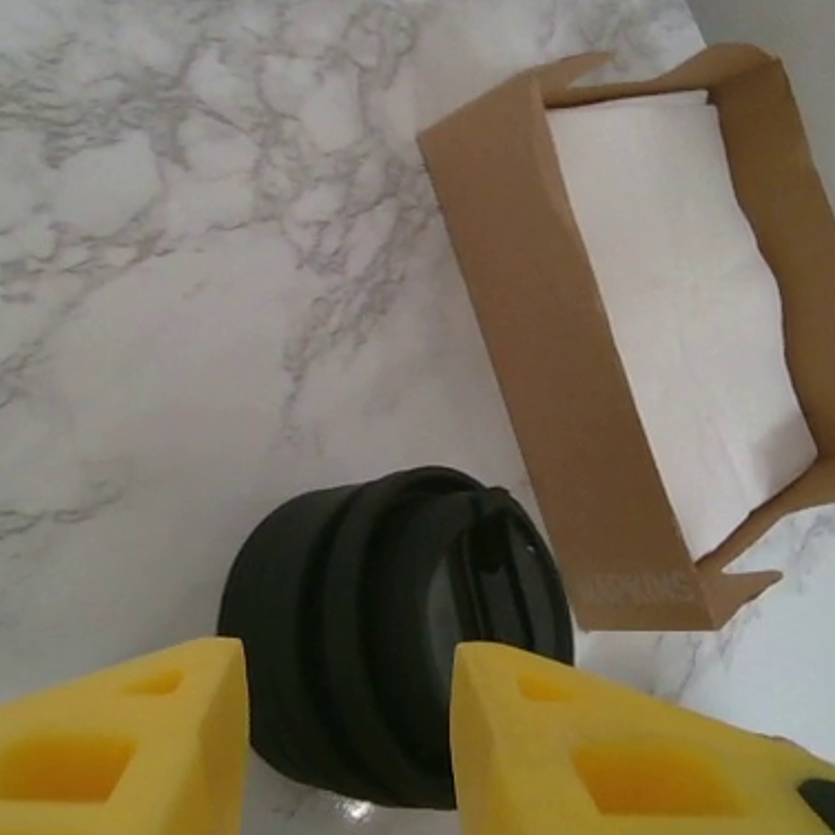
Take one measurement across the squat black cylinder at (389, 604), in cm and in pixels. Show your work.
Physical size ≈ 8.1 cm
Endpoints: (362, 484), (436, 808)
Apparent size = √((436 - 362)² + (808 - 484)²) = 332 px
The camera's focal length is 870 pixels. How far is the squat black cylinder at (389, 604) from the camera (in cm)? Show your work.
Distance from the camera = focal length × physical size / apparent size = 870 × 8.1 / 332 = 21.2 cm
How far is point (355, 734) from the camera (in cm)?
20.3
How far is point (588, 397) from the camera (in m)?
0.30
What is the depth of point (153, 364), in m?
0.25
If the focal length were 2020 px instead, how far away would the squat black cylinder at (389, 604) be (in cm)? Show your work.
Distance from the camera = focal length × physical size / apparent size = 2020 × 8.1 / 332 = 49.3 cm
